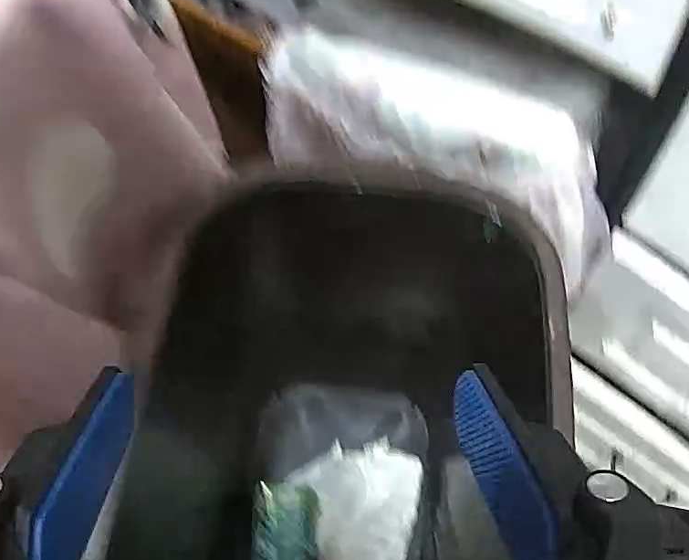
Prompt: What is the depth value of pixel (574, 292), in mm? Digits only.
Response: 500

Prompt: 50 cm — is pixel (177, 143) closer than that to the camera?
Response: Yes.

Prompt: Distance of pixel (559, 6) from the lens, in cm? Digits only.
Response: 32.7

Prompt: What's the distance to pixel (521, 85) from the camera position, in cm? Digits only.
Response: 43.8

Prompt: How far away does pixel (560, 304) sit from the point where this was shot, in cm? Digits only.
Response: 26.9

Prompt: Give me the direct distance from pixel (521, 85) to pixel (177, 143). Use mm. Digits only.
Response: 302

